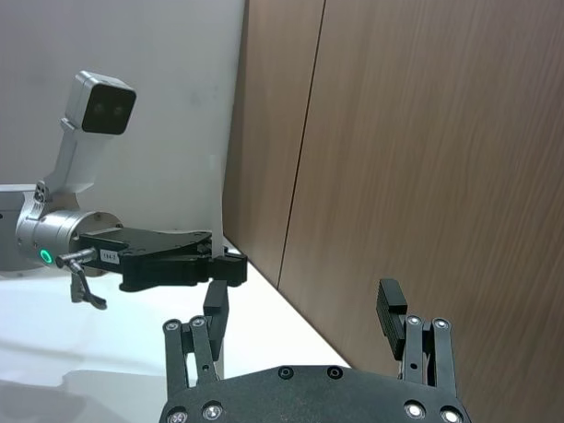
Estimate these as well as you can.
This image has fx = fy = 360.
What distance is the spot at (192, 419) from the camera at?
Roughly 0.103 m.
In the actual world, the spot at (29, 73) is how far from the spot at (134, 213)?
Roughly 0.364 m.
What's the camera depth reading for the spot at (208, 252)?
Roughly 0.272 m.
